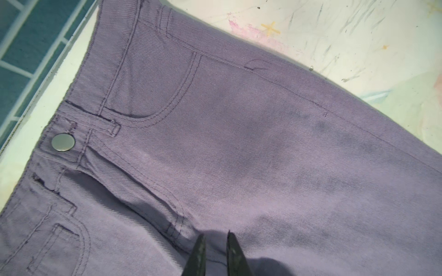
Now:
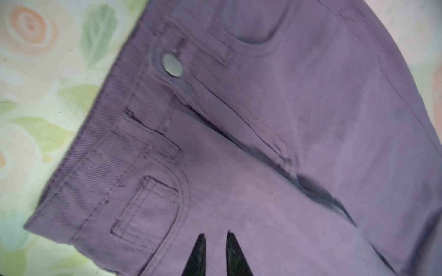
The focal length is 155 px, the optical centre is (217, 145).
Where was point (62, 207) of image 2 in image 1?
out of view
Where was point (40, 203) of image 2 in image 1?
out of view
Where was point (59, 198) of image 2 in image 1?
out of view
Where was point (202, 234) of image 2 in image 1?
on the gripper
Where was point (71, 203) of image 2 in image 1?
out of view
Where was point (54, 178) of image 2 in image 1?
out of view
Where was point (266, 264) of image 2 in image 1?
out of view
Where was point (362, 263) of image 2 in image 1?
out of view
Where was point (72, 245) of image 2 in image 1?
out of view
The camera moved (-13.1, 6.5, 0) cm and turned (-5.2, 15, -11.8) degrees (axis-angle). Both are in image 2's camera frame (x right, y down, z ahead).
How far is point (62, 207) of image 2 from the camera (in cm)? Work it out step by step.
Same point in image 1: out of view, so can't triangulate
Depth by eye ~ 12.4 cm
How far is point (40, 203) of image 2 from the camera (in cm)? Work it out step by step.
Same point in image 1: out of view, so can't triangulate
Depth by eye ~ 12.3 cm
